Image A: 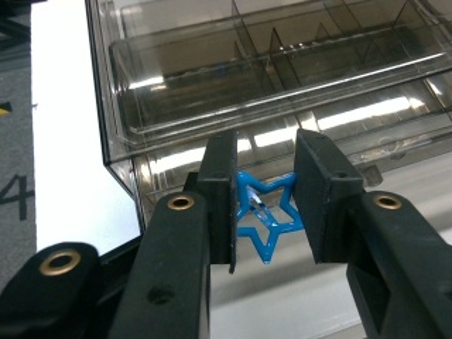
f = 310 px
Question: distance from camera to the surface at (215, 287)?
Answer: 18.5 cm

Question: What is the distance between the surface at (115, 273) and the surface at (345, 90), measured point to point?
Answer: 9.7 cm

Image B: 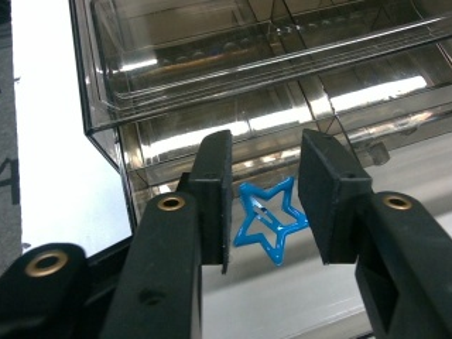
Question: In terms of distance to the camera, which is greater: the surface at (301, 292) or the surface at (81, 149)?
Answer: the surface at (81, 149)

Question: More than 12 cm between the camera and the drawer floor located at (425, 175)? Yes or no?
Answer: yes

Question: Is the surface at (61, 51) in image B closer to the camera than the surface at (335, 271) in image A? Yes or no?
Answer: no

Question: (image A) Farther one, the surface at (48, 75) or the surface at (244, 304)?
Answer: the surface at (48, 75)

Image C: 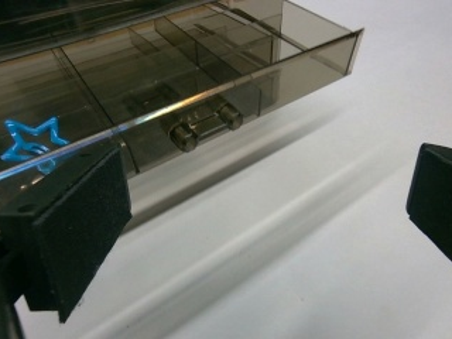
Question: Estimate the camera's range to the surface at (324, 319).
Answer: 15.9 cm

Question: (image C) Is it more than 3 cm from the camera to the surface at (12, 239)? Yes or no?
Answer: yes

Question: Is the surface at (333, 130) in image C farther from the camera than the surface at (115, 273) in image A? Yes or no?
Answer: yes

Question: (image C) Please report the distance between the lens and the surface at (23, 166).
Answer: 10.3 cm

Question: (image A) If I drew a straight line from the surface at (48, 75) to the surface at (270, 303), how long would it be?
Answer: 26.1 cm

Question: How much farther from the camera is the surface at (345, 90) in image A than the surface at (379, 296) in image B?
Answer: 4.5 cm

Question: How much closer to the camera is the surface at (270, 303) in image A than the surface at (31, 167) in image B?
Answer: 3.5 cm

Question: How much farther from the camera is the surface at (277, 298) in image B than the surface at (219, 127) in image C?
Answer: 2.3 cm

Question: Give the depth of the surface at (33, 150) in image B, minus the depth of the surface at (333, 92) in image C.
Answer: -9.0 cm

